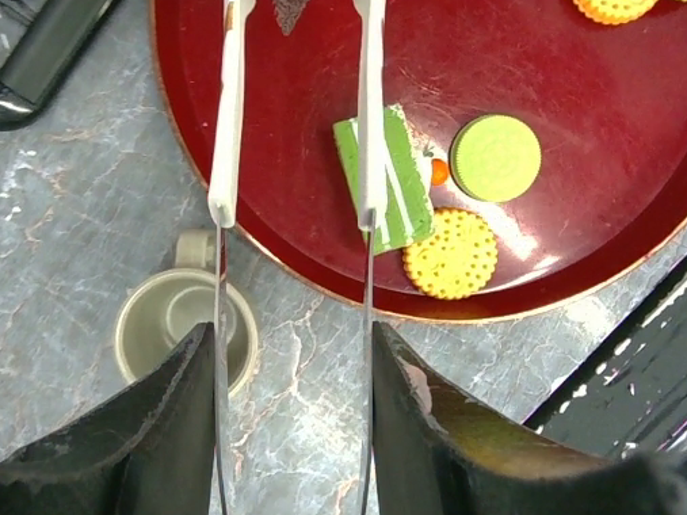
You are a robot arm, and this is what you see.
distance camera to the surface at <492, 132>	12.0 in.
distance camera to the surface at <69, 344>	12.3 in.
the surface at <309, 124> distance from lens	12.0 in.
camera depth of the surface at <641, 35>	12.4 in.
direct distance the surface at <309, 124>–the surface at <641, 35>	7.0 in.
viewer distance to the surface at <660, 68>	12.5 in.
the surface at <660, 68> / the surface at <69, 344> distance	13.7 in.
